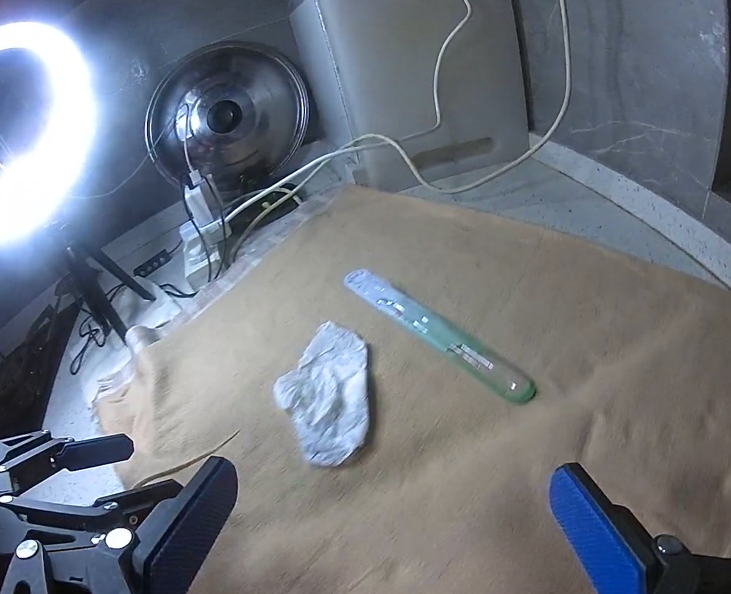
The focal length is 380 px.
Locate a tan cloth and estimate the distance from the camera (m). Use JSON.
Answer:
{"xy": [450, 538], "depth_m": 0.175}

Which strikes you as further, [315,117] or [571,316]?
[315,117]

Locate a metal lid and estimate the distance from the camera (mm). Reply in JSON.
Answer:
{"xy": [229, 114], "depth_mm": 575}

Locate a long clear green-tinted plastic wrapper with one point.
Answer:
(438, 335)

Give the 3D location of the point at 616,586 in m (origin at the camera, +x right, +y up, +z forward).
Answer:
(0.055, -0.061, 0.050)

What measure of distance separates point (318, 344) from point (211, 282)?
214 millimetres

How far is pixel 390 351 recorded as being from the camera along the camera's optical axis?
12.04 inches

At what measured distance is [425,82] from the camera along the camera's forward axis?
1.510ft

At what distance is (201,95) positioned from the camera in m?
0.56

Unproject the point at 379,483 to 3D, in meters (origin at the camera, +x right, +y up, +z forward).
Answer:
(0.007, -0.117, 0.217)

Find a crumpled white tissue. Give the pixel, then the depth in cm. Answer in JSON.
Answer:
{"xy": [330, 396], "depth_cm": 27.3}

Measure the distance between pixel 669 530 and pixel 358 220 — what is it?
0.45 m

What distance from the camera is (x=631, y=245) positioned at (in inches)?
14.04

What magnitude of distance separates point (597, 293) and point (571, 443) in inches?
6.24

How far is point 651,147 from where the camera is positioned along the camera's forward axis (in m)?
0.34

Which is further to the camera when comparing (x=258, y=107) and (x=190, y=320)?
(x=258, y=107)

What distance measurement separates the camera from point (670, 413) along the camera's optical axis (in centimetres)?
18.7

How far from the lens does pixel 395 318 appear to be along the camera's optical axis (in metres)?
0.33

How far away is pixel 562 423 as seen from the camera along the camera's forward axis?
0.21 meters

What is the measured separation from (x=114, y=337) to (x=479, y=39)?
2.199ft

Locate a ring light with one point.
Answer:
(1, 132)

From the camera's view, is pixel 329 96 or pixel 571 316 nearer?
pixel 571 316
